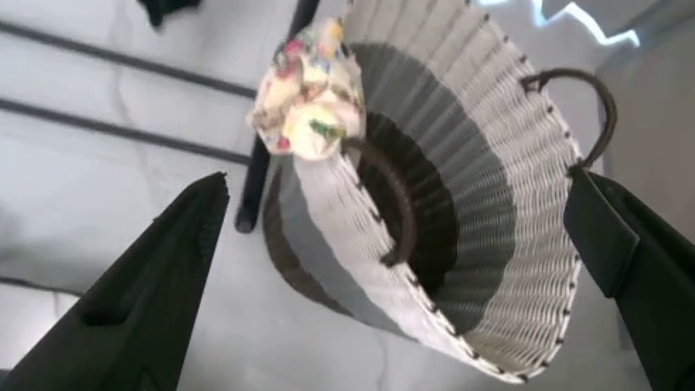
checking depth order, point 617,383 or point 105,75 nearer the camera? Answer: Point 105,75
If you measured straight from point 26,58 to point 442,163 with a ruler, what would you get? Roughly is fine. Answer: Approx. 751 mm
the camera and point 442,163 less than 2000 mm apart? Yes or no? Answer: Yes
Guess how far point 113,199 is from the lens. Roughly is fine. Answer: Approx. 799 mm
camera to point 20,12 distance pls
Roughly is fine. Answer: Approx. 824 mm
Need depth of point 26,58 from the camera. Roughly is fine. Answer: Approx. 807 mm
